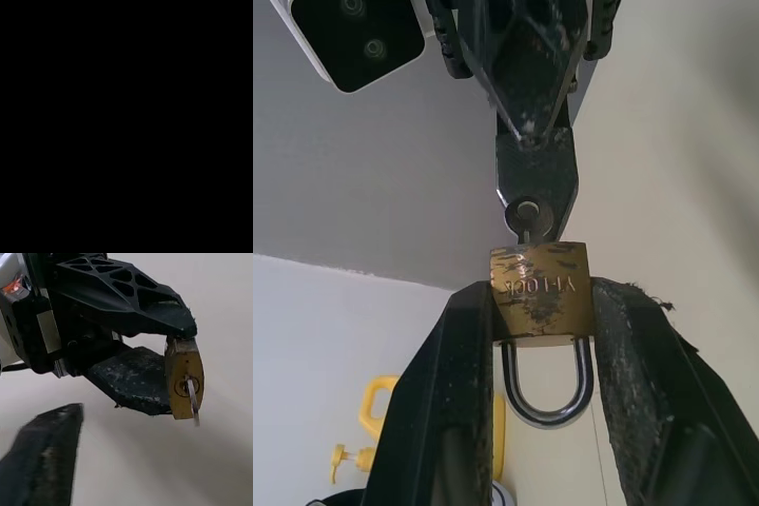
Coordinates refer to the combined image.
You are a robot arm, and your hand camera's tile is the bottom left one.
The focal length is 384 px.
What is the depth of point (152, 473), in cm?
26.5
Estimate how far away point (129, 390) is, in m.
0.147
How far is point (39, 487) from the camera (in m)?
0.066
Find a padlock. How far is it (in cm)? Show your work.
Pixel: (182, 378)
Edges: (182, 340), (187, 418)
Size in the image = √((187 − 182)² + (418 − 340)²) = 78 px
True size ≈ 2.6 cm
Depth = focal length × true size ÷ size in the image = 384 × 2.6 ÷ 78 = 12.8 cm
